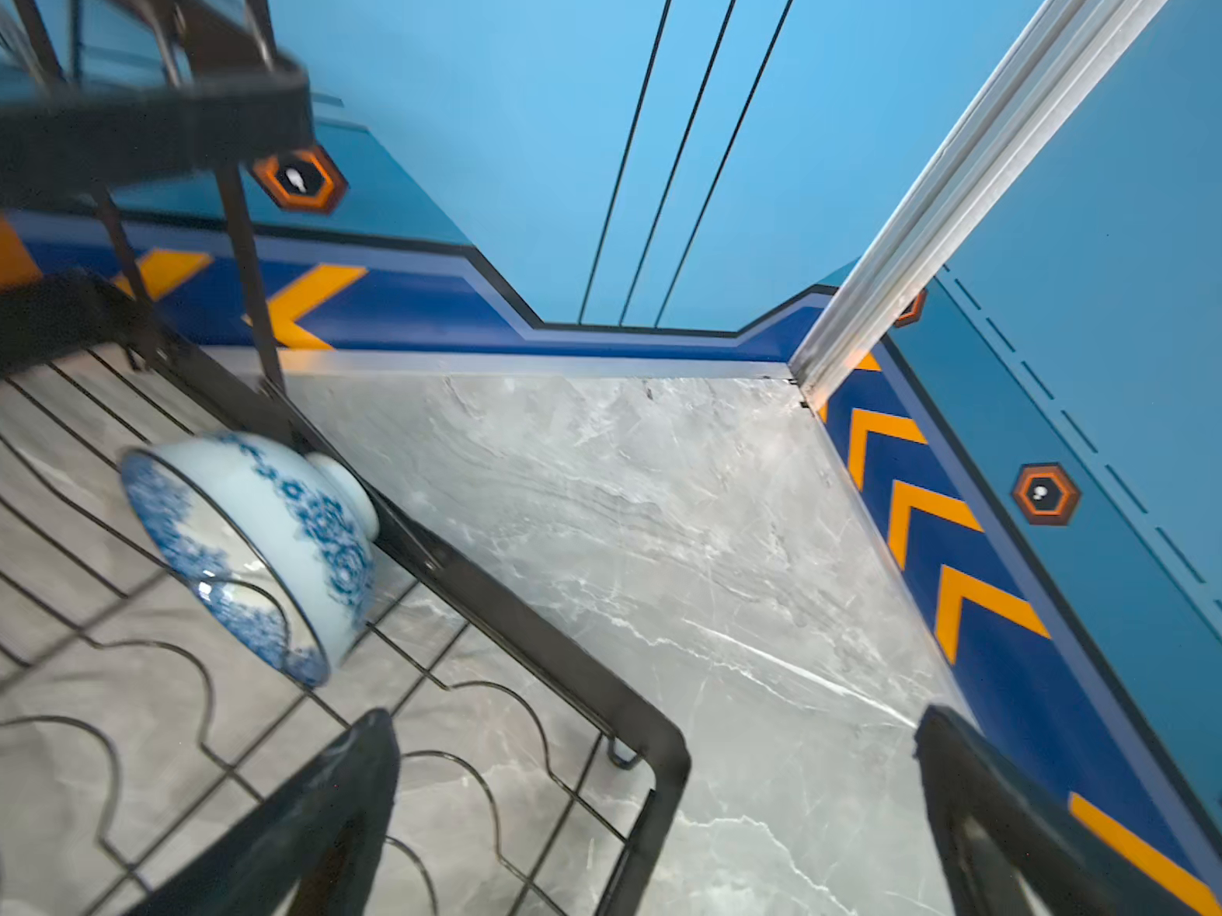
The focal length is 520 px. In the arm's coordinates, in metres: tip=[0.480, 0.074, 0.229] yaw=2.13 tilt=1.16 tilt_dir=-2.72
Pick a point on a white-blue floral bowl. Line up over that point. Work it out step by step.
White-blue floral bowl: pixel (263, 522)
Spot straight below the gripper: (517, 829)
Error right in the image ≈ -0.117 m
Error up in the image ≈ 0.079 m
Image right, in the arm's axes = (cos(yaw), sin(yaw)) = (cos(2.13), sin(2.13)) = (-0.531, 0.848)
Image up, in the arm's axes = (-sin(yaw), cos(yaw)) = (-0.848, -0.531)
Move = error right * image right + error up * image up = -0.117 * (-0.531, 0.848) + 0.079 * (-0.848, -0.531) = (-0.005, -0.141) m
New position = tip + move = (0.480, 0.074) + (-0.005, -0.141) = (0.475, -0.067) m
Distance to move = sqrt((-0.005)^2 + (-0.141)^2) = 0.141 m
Lined up already (within 0.02 m)? 0.141 >= 0.02, so no
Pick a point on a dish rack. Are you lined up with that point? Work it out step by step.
Dish rack: pixel (66, 377)
Spot straight below the gripper: (517, 829)
Error right in the image ≈ -0.286 m
Error up in the image ≈ 0.195 m
Image right, in the arm's axes = (cos(yaw), sin(yaw)) = (cos(2.13), sin(2.13)) = (-0.531, 0.848)
Image up, in the arm's axes = (-sin(yaw), cos(yaw)) = (-0.848, -0.531)
Move = error right * image right + error up * image up = -0.286 * (-0.531, 0.848) + 0.195 * (-0.848, -0.531) = (-0.013, -0.346) m
New position = tip + move = (0.480, 0.074) + (-0.013, -0.346) = (0.467, -0.272) m
Distance to move = sqrt((-0.013)^2 + (-0.346)^2) = 0.346 m
Lined up (within 0.02 m)? 0.346 >= 0.02, so no
